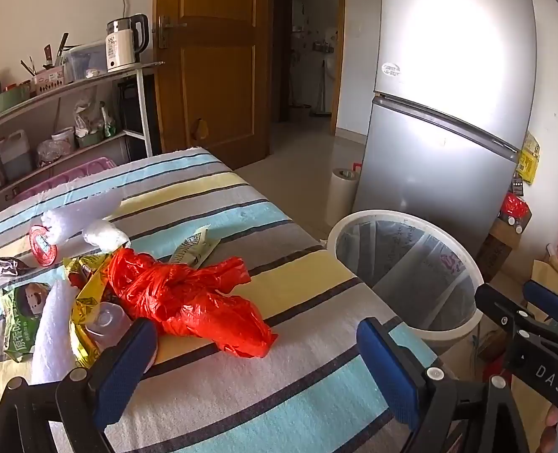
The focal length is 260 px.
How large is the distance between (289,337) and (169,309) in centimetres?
8.4

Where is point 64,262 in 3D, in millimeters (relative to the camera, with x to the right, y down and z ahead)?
(-203, 30, 180)

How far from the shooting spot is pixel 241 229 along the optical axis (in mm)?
262

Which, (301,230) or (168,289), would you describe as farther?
(301,230)

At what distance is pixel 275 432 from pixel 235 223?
0.669 ft

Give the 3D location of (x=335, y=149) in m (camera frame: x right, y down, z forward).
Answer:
(0.502, -0.686, 2.179)

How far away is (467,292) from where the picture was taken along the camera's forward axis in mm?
290

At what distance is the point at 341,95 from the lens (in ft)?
7.627

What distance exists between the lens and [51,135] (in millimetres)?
865

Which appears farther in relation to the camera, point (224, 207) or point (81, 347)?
point (224, 207)

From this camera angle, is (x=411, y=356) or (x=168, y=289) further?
(x=168, y=289)

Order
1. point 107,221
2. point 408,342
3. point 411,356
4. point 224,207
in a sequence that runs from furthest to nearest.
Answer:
point 224,207
point 107,221
point 408,342
point 411,356

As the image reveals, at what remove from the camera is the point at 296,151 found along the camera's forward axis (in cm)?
201.8

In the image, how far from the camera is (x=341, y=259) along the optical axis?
386 mm

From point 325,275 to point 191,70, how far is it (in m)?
1.285

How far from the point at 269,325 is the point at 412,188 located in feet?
2.326

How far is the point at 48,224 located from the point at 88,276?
0.248 feet

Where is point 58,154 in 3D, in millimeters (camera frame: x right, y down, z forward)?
(-1007, -368, 841)

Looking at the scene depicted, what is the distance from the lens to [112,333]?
114mm

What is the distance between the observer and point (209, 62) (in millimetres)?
1131

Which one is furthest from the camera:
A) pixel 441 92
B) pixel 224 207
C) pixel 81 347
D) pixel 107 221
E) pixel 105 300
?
pixel 441 92

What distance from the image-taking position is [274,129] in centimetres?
257.8

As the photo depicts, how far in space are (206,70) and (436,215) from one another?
4.073ft
